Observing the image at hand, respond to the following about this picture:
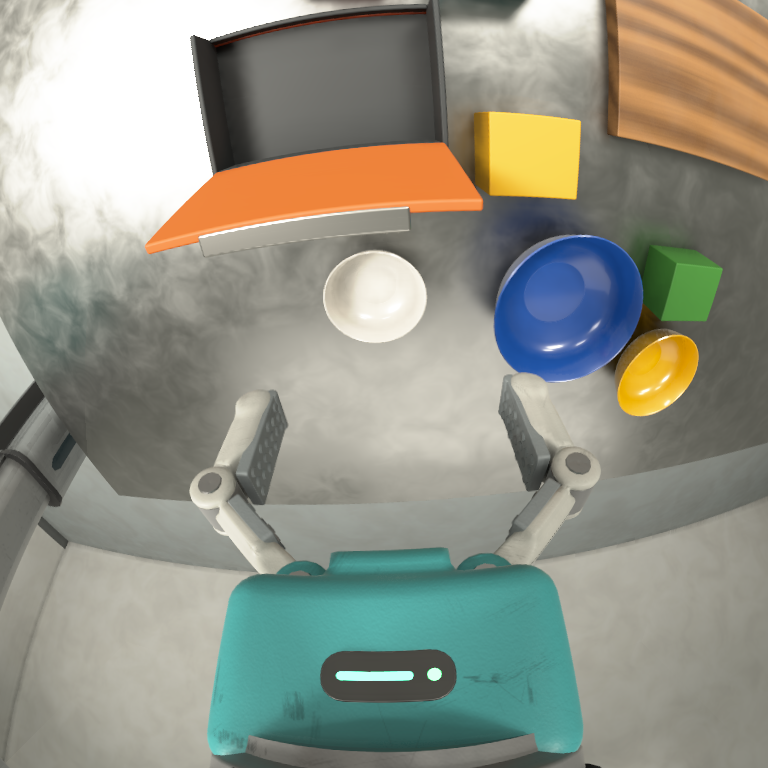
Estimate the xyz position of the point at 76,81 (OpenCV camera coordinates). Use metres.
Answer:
(-0.362, -0.356, 0.239)

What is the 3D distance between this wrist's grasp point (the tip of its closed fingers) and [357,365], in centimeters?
39.1

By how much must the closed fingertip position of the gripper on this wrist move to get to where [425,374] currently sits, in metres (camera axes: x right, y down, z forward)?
(0.055, -0.018, 0.398)

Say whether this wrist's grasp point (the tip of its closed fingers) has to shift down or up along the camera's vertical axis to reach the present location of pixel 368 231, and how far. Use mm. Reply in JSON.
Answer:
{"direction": "up", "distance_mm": 92}

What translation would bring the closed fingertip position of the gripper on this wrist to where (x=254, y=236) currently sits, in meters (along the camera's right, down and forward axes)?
(-0.079, -0.092, 0.085)

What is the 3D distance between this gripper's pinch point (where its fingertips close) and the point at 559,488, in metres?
0.059

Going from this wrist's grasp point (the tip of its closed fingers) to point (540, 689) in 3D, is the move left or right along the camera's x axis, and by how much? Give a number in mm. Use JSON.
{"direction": "right", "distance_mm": 20}

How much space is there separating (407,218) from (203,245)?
4.91 inches

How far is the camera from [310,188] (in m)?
0.224

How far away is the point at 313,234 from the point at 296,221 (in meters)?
0.013

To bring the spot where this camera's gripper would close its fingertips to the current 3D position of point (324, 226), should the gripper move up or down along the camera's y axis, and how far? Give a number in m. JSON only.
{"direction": "up", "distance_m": 0.094}

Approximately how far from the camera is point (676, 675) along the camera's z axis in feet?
5.719

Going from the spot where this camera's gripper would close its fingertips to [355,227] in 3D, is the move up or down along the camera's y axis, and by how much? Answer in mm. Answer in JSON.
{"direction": "up", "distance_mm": 94}

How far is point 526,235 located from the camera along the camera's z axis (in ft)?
1.284

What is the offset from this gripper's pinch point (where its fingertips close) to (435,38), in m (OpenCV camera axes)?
(0.041, -0.294, 0.104)

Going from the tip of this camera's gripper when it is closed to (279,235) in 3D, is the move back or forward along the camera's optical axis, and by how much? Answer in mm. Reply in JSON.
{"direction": "forward", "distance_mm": 85}

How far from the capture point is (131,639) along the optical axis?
2357 millimetres

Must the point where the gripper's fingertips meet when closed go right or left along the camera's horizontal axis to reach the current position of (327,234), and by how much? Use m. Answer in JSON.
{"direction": "left", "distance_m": 0.035}

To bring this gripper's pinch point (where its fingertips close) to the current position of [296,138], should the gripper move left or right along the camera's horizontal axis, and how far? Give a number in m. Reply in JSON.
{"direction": "left", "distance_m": 0.090}
